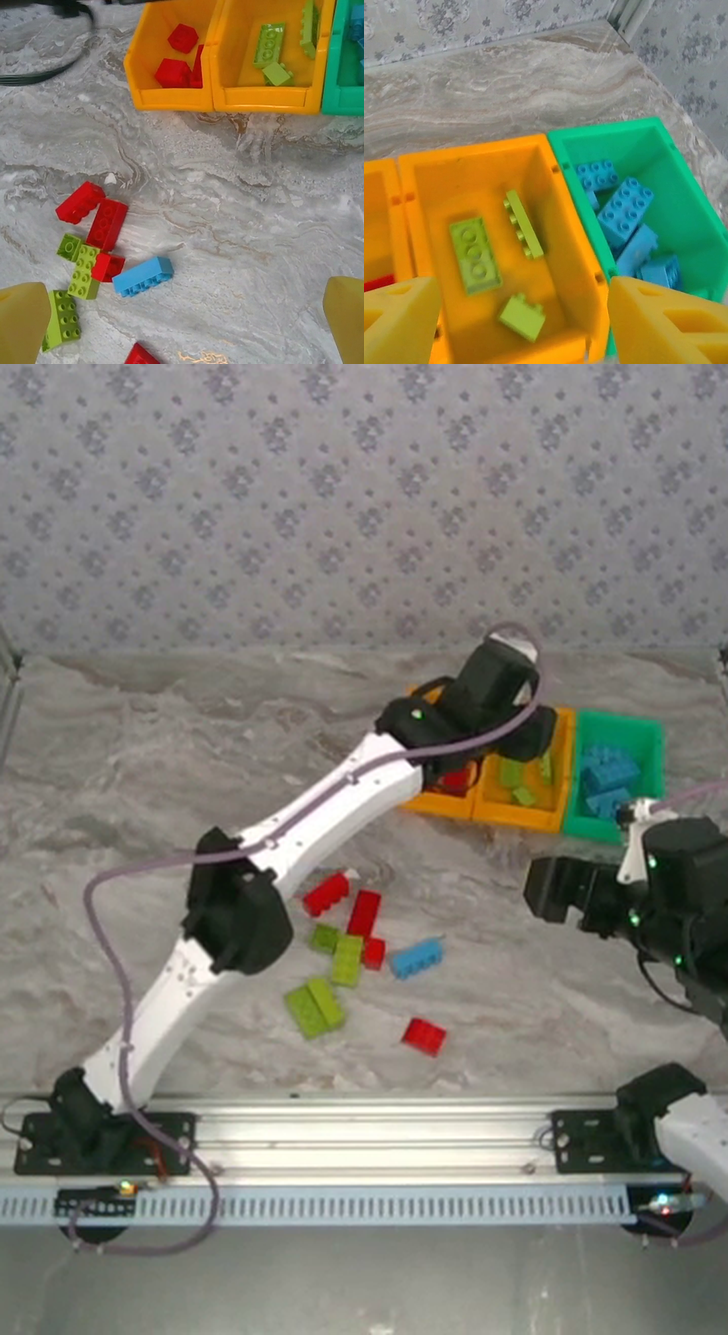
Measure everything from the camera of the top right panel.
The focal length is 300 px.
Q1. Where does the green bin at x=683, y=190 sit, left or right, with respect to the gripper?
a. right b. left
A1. a. right

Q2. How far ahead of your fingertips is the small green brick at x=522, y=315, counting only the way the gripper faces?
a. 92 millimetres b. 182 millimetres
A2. a. 92 millimetres

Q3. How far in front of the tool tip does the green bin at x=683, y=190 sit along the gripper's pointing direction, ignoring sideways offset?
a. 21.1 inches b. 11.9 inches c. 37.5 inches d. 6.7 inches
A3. d. 6.7 inches

